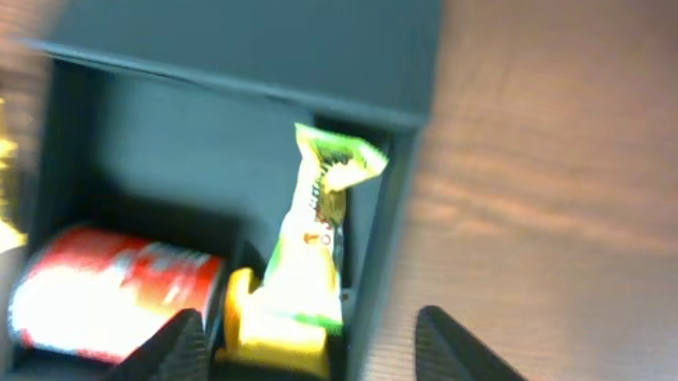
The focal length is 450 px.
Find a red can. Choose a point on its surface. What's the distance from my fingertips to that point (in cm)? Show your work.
Where the fingertips would meet: pixel (303, 341), depth ≈ 9.5 cm
Red can: pixel (108, 282), depth ≈ 25.3 cm
Ahead = object depth - fingertip depth = 25.3 - 9.5 = 15.8 cm
Right of the fingertips ≈ -11.0 cm
Down from the fingertips ≈ 2.5 cm
Total distance = sqrt(ahead^2 + right^2 + down^2) = sqrt(15.8^2 + (-11.0)^2 + 2.5^2) = 19.4 cm
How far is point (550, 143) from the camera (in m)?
0.30
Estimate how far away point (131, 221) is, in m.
0.31
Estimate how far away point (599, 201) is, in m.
0.30
